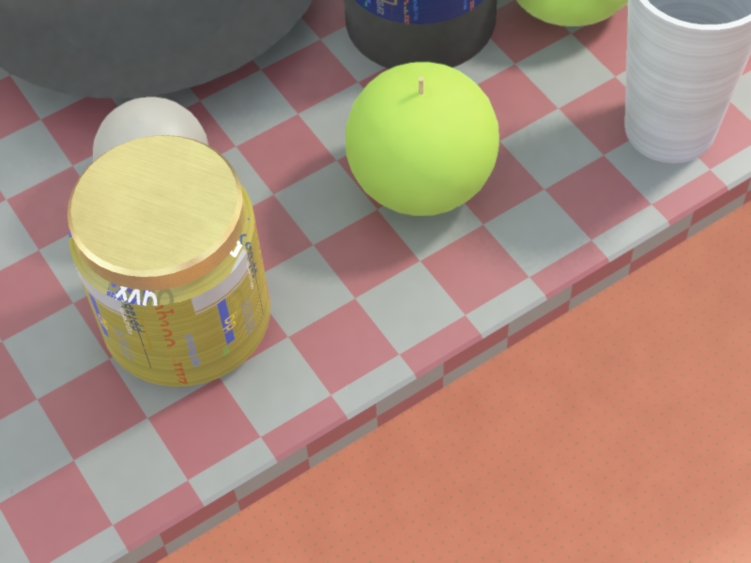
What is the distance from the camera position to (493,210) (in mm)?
740

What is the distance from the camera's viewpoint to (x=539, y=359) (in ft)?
4.762

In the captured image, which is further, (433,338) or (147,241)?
(433,338)

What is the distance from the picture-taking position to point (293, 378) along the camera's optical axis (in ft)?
2.262

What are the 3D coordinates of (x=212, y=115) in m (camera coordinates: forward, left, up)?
(0.783, 0.091, 0.092)

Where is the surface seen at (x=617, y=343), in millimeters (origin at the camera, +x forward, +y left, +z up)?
(1458, -251, -65)

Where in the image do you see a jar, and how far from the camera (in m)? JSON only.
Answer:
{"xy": [170, 260], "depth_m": 0.608}

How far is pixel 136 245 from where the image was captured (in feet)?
2.013

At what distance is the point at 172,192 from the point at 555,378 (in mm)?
867

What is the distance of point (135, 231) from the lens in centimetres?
61.8

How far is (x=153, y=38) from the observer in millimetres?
811

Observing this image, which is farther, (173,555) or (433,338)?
(173,555)

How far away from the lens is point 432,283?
2.351 feet

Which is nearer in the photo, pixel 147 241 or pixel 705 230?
pixel 147 241

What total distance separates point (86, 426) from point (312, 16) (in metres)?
0.285

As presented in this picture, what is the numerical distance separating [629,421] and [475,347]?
743 mm

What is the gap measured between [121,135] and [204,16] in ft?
0.472

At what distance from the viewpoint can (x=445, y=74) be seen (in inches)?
27.62
